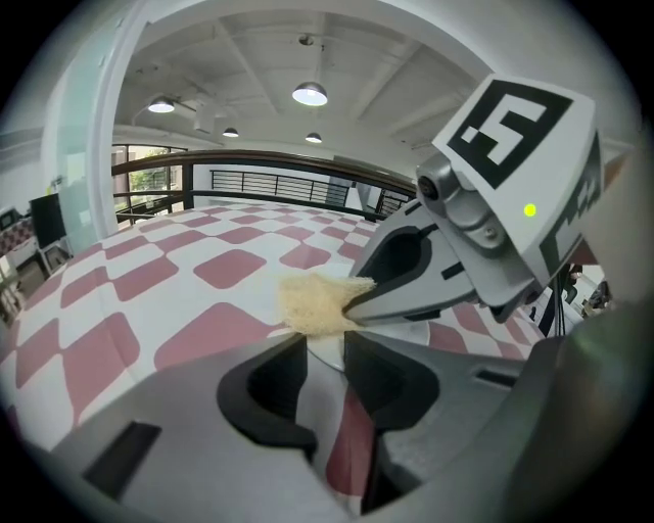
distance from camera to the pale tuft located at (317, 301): 5 in.
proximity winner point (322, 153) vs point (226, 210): Point (226, 210).
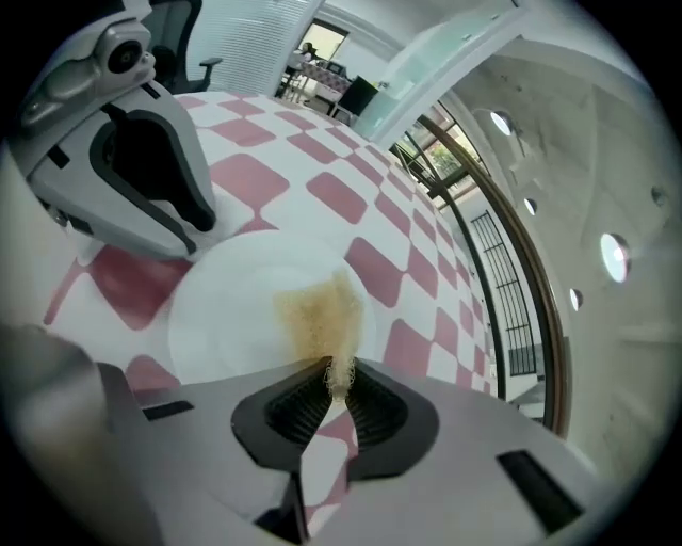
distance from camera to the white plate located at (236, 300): 4 in.
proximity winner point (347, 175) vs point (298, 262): Point (298, 262).
